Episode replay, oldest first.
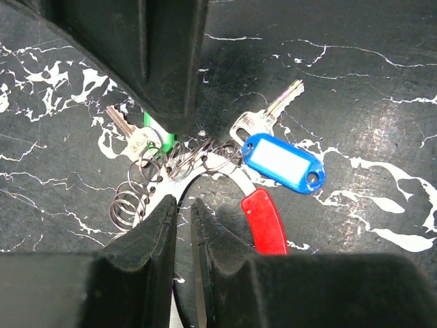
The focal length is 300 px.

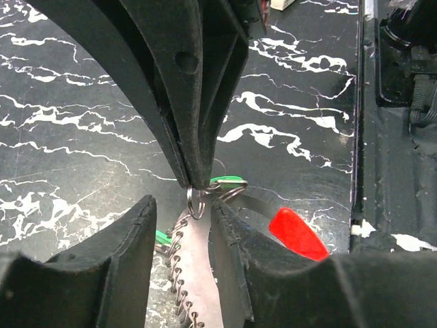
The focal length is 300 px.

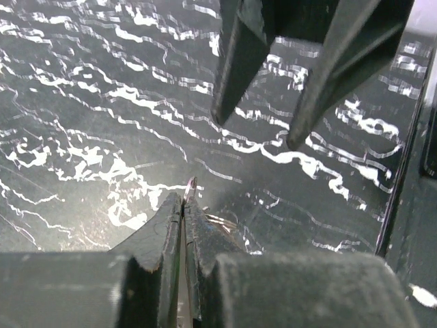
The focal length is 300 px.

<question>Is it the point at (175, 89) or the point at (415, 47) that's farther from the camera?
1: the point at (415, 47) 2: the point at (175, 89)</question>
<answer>1</answer>
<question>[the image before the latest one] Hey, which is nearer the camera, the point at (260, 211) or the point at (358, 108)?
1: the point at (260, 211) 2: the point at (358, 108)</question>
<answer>1</answer>
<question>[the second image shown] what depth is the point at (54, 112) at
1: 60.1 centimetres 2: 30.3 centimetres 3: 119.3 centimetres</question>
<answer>2</answer>
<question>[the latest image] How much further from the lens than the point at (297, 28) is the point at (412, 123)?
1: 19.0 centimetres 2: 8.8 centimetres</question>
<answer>1</answer>
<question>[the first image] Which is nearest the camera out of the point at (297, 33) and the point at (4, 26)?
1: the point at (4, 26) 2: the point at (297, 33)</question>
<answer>2</answer>
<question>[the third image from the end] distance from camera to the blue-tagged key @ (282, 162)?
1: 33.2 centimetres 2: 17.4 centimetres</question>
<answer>2</answer>
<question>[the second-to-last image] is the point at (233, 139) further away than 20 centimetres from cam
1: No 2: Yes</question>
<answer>2</answer>
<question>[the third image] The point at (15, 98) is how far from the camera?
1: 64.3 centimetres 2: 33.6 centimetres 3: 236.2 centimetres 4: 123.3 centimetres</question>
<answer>2</answer>
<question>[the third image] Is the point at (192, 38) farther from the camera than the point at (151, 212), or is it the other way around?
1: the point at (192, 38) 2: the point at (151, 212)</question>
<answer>1</answer>
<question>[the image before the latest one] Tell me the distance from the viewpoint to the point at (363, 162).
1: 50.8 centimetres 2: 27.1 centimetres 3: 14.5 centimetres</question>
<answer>2</answer>
